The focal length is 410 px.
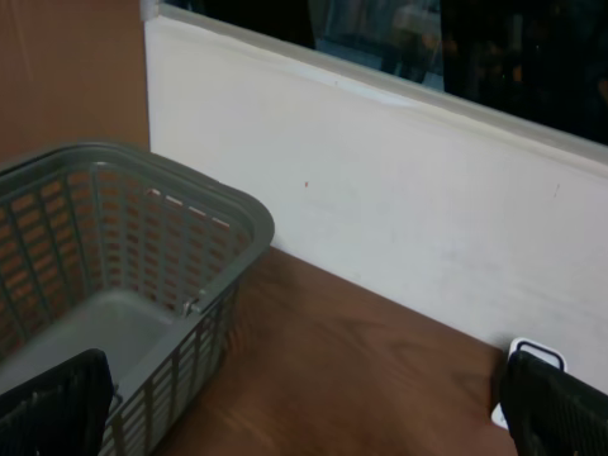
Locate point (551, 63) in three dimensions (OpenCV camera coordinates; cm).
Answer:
(31.7, -21.1, 52.3)

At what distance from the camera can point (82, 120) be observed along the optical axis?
62.6cm

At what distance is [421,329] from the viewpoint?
0.734 m

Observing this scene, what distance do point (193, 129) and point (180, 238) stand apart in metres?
0.296

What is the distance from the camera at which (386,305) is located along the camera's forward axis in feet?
2.511

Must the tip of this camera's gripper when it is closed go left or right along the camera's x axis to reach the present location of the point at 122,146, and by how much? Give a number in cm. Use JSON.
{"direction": "left", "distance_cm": 22.8}

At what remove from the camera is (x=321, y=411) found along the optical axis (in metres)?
0.583

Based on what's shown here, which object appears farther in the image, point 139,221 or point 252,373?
point 252,373

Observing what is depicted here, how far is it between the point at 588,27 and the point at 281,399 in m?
0.621

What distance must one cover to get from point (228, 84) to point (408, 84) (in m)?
0.290

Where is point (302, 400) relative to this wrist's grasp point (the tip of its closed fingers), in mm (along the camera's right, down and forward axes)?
(-2, 215, 495)

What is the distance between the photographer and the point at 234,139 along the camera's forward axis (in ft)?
2.407

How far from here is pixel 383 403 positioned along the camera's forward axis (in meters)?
0.610

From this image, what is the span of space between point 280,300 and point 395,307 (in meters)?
0.216

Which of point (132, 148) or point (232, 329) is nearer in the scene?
point (132, 148)

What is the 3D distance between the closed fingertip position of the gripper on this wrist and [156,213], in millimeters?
485

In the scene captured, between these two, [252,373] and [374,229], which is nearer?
[252,373]

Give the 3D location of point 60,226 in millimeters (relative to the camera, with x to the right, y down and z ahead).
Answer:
(-311, -2, 521)

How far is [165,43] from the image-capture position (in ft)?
2.246

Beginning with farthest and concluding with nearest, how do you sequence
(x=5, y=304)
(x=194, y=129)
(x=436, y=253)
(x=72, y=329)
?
(x=194, y=129) > (x=436, y=253) > (x=72, y=329) > (x=5, y=304)

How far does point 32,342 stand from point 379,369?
50.3 cm

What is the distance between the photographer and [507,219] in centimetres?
61.0

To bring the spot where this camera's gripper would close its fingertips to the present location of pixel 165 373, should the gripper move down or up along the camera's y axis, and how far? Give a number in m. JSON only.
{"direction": "down", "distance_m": 0.092}

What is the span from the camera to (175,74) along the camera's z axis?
2.328 feet

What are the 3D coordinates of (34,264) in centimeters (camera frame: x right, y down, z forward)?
(-33.6, 4.5, 50.8)

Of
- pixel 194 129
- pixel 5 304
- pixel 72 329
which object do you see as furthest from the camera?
pixel 194 129

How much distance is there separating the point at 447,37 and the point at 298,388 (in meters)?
0.537
